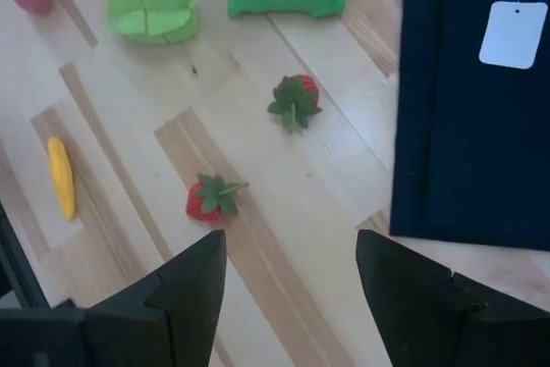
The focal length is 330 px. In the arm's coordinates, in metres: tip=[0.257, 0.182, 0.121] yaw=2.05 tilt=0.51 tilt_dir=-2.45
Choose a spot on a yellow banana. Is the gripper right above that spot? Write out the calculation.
Yellow banana: pixel (59, 161)
Spot straight below the gripper: (297, 235)
Offset right in the image ~ -0.191 m
Offset up in the image ~ 0.058 m
Image right, in the arm's axes = (cos(yaw), sin(yaw)) = (cos(2.05), sin(2.05)) = (-0.461, 0.887)
Image up, in the arm's axes = (-sin(yaw), cos(yaw)) = (-0.887, -0.461)
Move = offset right * image right + offset up * image up = -0.191 * (-0.461, 0.887) + 0.058 * (-0.887, -0.461) = (0.037, -0.196) m
New position = tip + move = (0.257, 0.182) + (0.037, -0.196) = (0.294, -0.014) m
Distance to move = sqrt(0.037**2 + (-0.196)**2) = 0.199 m
Lined up (within 0.02 m)? 0.199 >= 0.02, so no
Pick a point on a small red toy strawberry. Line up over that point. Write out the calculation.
Small red toy strawberry: pixel (294, 105)
Spot straight below the gripper: (297, 235)
Offset right in the image ~ -0.002 m
Offset up in the image ~ 0.092 m
Image right, in the arm's axes = (cos(yaw), sin(yaw)) = (cos(2.05), sin(2.05)) = (-0.461, 0.887)
Image up, in the arm's axes = (-sin(yaw), cos(yaw)) = (-0.887, -0.461)
Move = offset right * image right + offset up * image up = -0.002 * (-0.461, 0.887) + 0.092 * (-0.887, -0.461) = (-0.081, -0.044) m
New position = tip + move = (0.257, 0.182) + (-0.081, -0.044) = (0.176, 0.138) m
Distance to move = sqrt((-0.081)**2 + (-0.044)**2) = 0.092 m
Already lined up (within 0.02 m)? 0.092 >= 0.02, so no
